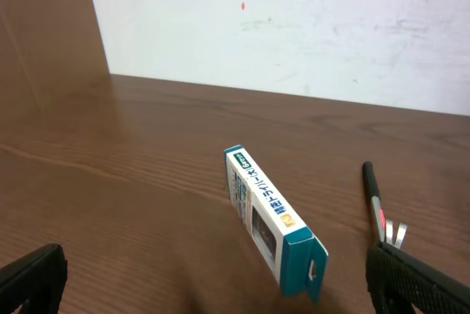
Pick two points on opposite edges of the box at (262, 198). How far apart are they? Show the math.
Physical size: about 15.8 cm
Opposite edges: (233, 146), (318, 296)
Size in the image = sqrt((318 - 233)^2 + (296 - 146)^2) = 172 px
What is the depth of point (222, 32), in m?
0.582
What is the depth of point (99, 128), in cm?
49.8
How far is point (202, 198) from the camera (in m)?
0.352
